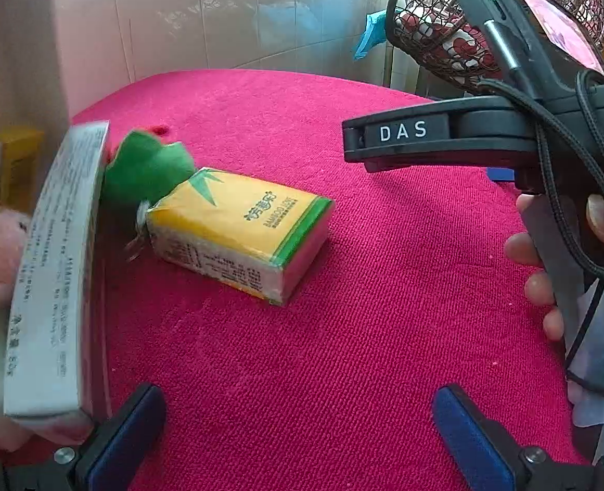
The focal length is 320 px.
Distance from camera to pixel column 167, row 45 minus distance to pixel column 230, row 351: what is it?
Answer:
319 mm
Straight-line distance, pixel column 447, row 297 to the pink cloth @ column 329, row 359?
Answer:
66 mm
